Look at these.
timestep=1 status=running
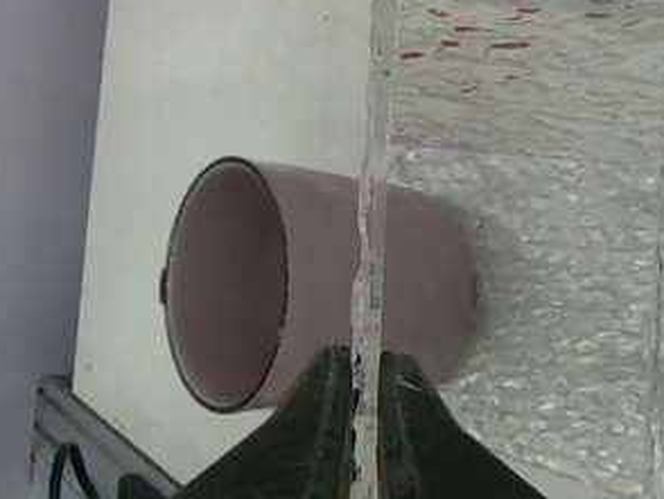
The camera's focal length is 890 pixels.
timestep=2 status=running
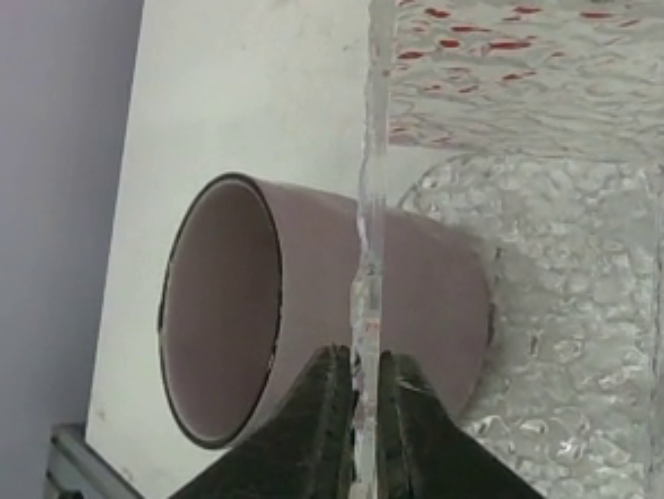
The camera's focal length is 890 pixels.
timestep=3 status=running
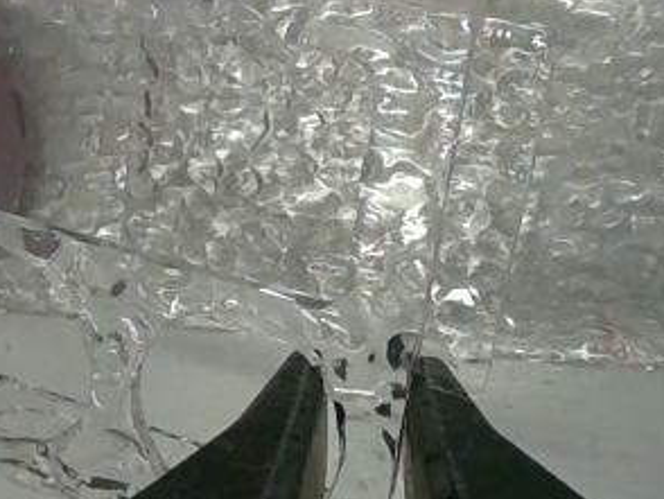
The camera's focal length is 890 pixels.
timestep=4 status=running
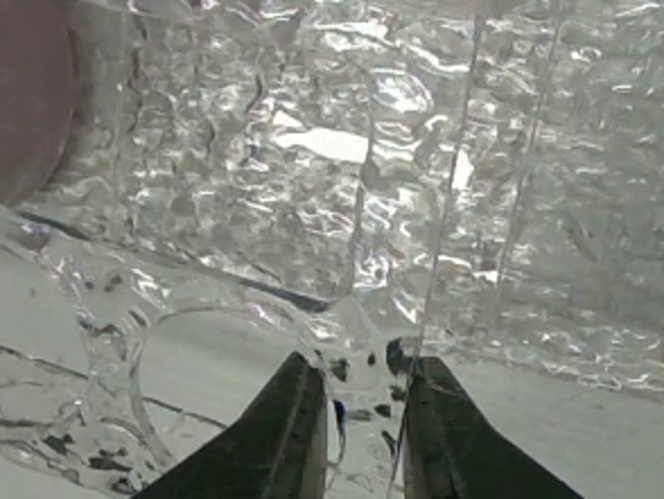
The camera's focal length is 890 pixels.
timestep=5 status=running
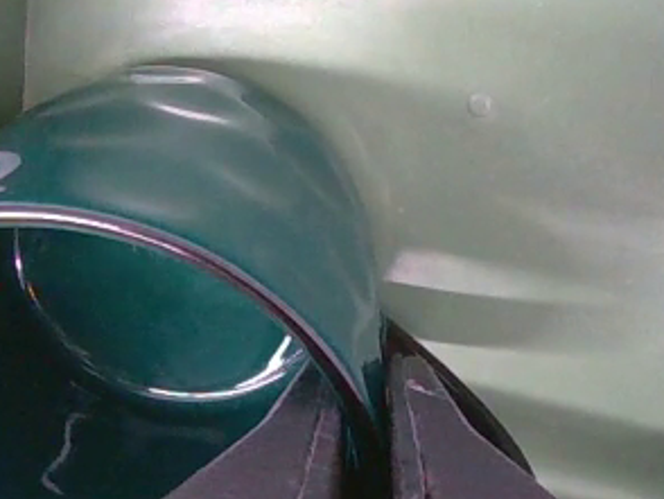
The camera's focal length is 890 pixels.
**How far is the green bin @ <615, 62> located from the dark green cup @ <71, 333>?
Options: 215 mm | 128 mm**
128 mm

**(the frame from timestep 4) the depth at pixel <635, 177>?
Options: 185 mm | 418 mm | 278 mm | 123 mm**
185 mm

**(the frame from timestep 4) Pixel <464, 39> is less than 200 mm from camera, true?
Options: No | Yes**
Yes

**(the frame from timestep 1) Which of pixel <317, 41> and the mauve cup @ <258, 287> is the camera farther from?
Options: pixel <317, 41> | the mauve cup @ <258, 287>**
pixel <317, 41>

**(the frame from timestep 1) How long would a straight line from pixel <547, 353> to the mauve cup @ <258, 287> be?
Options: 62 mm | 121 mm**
121 mm

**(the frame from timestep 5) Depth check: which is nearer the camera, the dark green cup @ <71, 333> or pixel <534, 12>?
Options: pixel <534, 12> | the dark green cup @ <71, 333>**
pixel <534, 12>

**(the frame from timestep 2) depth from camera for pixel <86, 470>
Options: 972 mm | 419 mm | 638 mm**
638 mm

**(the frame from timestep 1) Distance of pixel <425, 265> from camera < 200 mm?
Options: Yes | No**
No

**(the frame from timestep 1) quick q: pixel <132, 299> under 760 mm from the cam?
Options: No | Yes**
Yes

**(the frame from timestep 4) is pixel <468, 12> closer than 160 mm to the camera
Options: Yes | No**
Yes

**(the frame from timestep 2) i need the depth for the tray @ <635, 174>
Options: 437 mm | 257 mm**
257 mm

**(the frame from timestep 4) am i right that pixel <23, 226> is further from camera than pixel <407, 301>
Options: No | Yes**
Yes

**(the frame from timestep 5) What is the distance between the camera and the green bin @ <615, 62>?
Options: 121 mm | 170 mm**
170 mm

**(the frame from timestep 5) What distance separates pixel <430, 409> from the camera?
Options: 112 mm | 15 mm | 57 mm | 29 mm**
112 mm

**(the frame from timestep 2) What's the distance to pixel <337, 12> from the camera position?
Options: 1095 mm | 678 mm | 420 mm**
420 mm

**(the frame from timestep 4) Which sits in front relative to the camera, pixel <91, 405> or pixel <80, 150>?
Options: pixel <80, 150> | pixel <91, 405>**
pixel <91, 405>

